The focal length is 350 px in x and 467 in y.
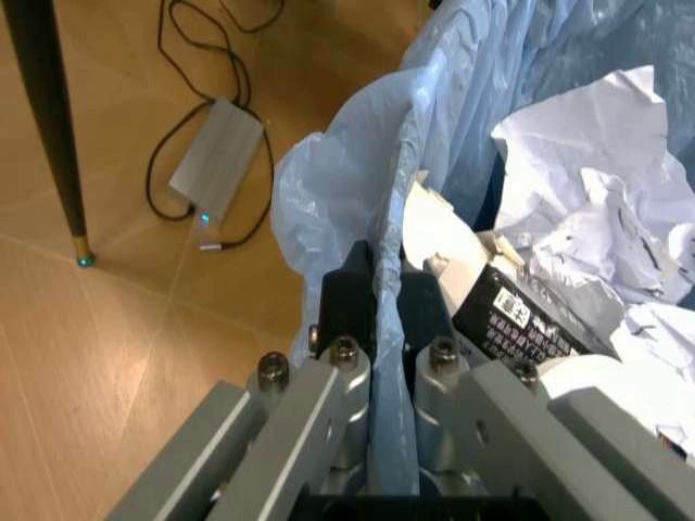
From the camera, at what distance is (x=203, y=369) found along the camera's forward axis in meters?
0.78

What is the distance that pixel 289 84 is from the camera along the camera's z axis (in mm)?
1098

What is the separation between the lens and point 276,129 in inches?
40.67

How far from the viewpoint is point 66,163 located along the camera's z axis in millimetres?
552

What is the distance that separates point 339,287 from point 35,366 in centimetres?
85.0

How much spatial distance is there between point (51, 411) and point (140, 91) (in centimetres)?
61.3

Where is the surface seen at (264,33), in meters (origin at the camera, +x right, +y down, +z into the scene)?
(-0.259, -0.559, 1.128)

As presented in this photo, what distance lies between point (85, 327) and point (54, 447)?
0.18 metres

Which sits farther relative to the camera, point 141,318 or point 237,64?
point 237,64

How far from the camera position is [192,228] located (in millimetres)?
869

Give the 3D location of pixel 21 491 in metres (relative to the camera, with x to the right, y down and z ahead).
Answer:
(-0.577, 0.301, 0.630)

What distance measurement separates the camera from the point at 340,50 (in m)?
1.21

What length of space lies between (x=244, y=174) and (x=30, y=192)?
1.516 feet

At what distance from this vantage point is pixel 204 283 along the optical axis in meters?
0.84

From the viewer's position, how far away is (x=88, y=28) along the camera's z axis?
936mm

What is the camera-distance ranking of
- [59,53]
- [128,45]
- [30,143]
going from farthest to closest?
[128,45], [30,143], [59,53]

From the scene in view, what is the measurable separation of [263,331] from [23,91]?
0.71m

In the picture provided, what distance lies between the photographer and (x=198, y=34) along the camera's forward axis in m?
1.04

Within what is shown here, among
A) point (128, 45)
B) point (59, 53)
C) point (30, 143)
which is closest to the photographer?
point (59, 53)

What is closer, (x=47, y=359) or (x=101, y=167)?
(x=47, y=359)

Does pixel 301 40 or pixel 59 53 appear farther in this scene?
pixel 301 40

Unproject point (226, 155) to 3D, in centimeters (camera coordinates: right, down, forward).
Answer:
(-30.8, -21.3, 91.6)

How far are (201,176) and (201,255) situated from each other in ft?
0.49
